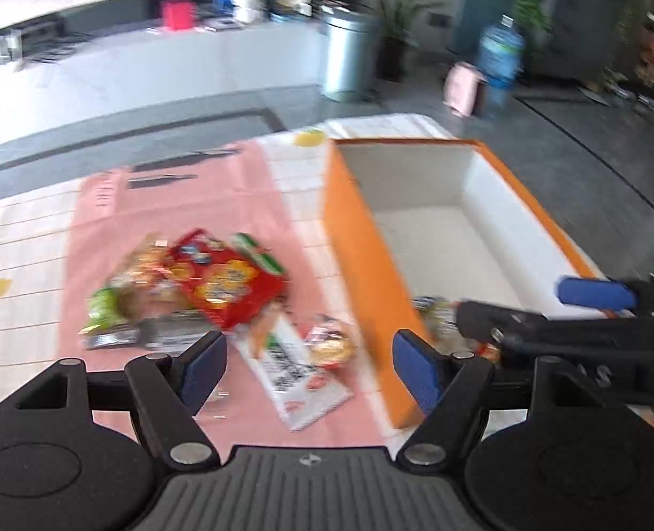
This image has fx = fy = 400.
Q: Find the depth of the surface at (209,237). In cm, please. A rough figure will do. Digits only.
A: 41
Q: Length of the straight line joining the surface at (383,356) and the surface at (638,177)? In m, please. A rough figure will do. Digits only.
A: 2.27
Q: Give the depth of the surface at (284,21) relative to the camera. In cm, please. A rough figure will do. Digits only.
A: 159
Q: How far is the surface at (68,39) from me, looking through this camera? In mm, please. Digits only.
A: 1317
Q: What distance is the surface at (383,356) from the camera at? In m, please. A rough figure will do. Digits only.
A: 0.33
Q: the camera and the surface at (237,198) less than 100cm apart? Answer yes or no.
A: yes
